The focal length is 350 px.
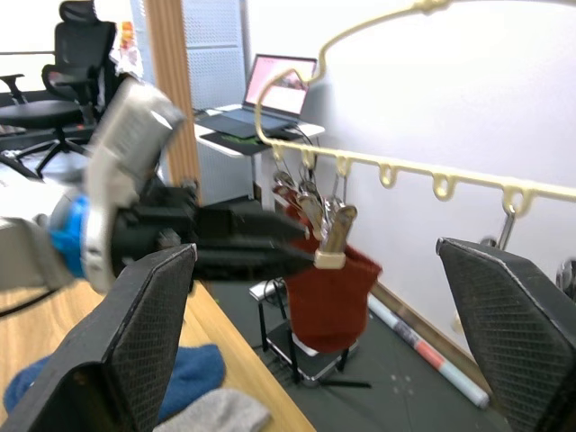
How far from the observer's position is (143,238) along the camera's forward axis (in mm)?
178

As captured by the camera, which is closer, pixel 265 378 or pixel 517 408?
pixel 517 408

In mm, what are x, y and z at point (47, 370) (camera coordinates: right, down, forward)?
(-40, 26, 58)

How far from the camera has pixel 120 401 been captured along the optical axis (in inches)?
2.41

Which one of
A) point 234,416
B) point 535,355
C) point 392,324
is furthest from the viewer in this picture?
point 392,324

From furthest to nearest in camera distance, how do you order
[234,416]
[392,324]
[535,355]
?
[392,324], [234,416], [535,355]

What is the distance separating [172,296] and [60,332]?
45.7 centimetres

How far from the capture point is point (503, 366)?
2.91 inches

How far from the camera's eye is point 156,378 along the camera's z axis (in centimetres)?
7.4

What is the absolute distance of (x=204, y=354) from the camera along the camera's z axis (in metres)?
0.399

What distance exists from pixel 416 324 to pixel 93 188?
1213 mm

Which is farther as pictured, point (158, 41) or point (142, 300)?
point (158, 41)

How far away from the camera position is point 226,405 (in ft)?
1.144

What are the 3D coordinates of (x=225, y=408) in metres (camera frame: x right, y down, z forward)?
(-0.062, 0.192, 0.347)

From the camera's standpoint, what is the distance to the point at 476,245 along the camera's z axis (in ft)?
0.322

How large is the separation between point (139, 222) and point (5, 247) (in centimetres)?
7.5

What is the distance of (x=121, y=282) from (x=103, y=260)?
0.114 meters

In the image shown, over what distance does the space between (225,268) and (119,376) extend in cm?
11.6

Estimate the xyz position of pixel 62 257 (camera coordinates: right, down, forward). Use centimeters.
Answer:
(-12.9, 2.5, 20.0)

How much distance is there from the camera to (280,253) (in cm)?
18.1

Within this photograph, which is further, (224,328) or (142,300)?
(224,328)

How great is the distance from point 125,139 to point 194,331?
0.322 metres

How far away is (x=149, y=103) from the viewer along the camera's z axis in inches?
6.53
